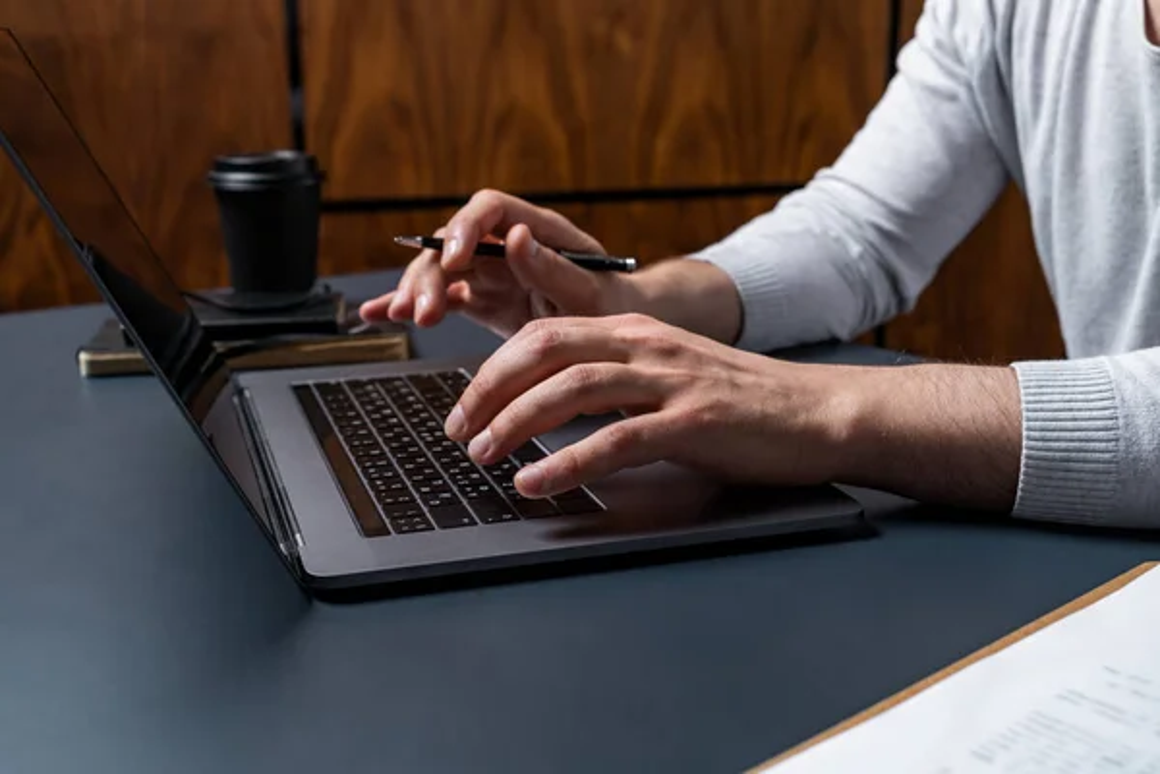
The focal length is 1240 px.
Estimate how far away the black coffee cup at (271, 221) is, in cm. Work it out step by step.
Edge pixels: (263, 152), (263, 295)
True span ≈ 13.7 cm
Span in the image = 295 − 152 = 143 px
Depth = focal length × true span / span in the image = 1240 × 13.7 / 143 = 118.8 cm
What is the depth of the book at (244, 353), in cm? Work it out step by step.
Edge pixels: (79, 349), (411, 346)
True span ≈ 28.5 cm
Span in the image = √((411 − 79)² + (349 − 346)²) = 332 px
Depth = focal length × true span / span in the image = 1240 × 28.5 / 332 = 106.4 cm
